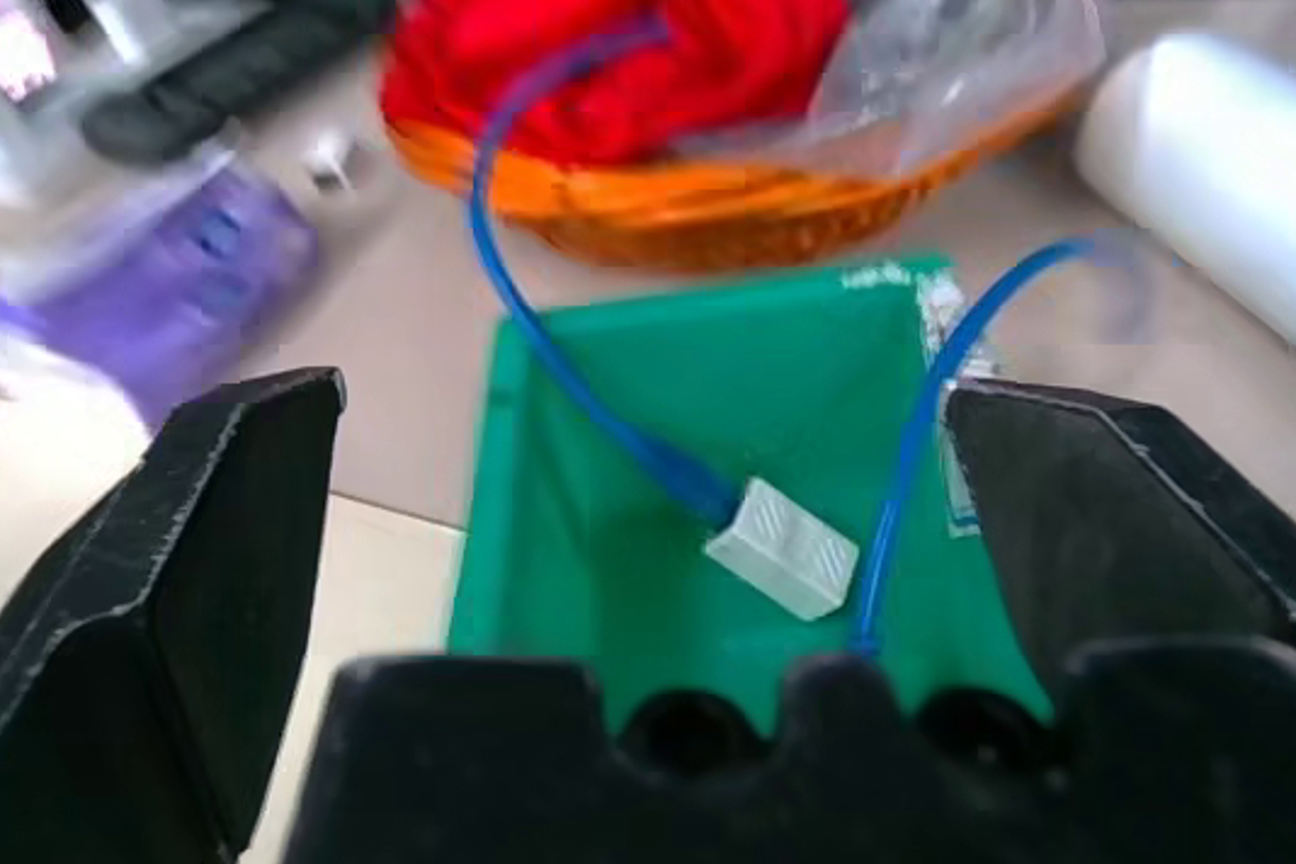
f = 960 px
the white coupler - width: 23 millimetres
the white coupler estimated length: 33 millimetres
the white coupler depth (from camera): 234 millimetres
